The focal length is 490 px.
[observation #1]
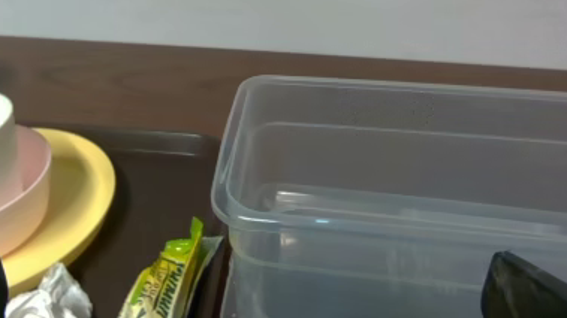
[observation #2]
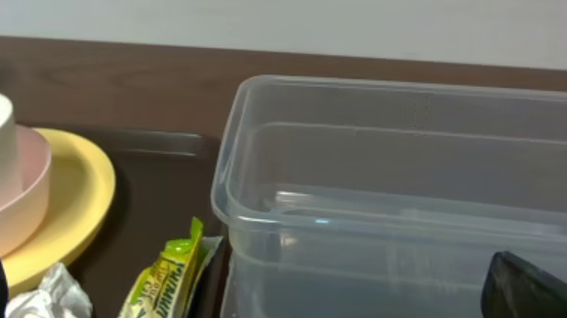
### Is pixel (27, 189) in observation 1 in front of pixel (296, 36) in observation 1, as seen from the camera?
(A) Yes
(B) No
A

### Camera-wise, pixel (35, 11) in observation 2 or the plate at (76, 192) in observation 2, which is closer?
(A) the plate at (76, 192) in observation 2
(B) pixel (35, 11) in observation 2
A

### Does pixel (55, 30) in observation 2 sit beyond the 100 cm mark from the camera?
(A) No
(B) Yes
A

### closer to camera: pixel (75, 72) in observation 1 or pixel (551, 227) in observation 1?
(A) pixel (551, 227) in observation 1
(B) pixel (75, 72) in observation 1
A

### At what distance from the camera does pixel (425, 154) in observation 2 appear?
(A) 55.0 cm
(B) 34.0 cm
B

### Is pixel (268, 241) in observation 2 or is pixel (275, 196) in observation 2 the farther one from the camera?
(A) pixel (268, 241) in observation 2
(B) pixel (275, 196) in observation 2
B

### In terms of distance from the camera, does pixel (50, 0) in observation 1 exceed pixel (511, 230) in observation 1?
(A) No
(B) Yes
B

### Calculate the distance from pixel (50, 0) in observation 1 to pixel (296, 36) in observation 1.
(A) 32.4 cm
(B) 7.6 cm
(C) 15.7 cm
A

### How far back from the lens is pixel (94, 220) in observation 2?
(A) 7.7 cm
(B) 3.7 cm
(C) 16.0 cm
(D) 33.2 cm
D

